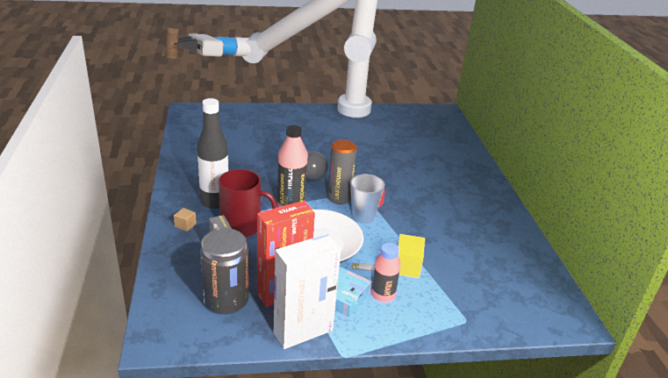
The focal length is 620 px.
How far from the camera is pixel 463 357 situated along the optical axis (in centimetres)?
102.2

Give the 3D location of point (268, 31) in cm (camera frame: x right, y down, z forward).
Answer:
(-18.9, -45.4, 178.5)

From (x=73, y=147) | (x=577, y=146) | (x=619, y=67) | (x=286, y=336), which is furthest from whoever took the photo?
(x=73, y=147)

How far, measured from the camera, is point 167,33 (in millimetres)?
1720

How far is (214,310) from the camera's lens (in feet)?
3.398

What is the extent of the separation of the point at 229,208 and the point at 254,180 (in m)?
0.080

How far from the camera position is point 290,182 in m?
1.254

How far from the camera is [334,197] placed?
1327 millimetres

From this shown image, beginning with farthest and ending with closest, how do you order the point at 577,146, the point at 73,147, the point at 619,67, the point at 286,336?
the point at 73,147 → the point at 577,146 → the point at 619,67 → the point at 286,336

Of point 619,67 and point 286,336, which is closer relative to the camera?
point 286,336

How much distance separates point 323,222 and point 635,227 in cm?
56.9

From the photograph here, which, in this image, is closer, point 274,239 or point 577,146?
point 274,239

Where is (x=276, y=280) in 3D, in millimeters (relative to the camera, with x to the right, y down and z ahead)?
(-87, 139, 941)

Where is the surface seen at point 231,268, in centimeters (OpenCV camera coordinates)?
(-16.4, 12.8, 98.7)

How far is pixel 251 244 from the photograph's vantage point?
3.952 feet

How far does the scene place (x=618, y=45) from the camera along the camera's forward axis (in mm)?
1040

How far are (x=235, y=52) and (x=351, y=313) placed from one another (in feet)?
3.384

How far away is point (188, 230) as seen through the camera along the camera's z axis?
1.225 meters

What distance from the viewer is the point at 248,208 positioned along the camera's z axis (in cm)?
118.6

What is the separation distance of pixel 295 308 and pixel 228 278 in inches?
4.97

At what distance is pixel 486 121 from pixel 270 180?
58.7 cm

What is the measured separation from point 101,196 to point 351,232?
0.878 meters
